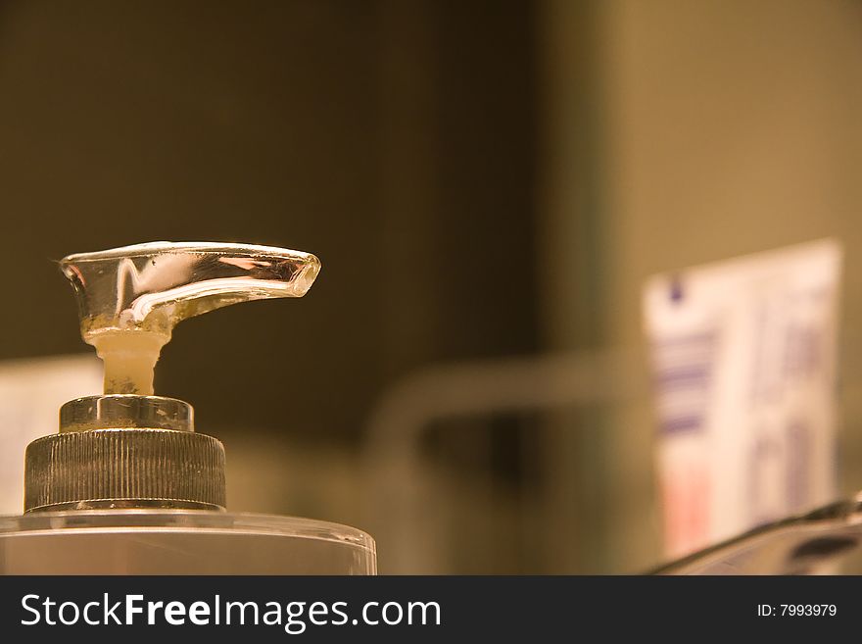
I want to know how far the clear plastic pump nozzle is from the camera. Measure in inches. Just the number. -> 10.8
